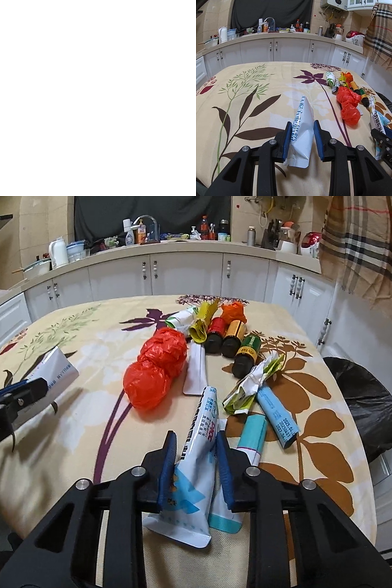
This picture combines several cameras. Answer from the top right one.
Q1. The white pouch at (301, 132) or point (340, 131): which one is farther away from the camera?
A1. Farther: point (340, 131)

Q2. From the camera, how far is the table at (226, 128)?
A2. I'd estimate 13.9 cm.

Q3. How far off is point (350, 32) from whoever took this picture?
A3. Looks like 85.4 cm.

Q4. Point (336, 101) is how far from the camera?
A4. Looks like 22.0 cm.

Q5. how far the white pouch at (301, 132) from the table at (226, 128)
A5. Approximately 14.9 cm.

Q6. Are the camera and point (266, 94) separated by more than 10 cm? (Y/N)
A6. Y

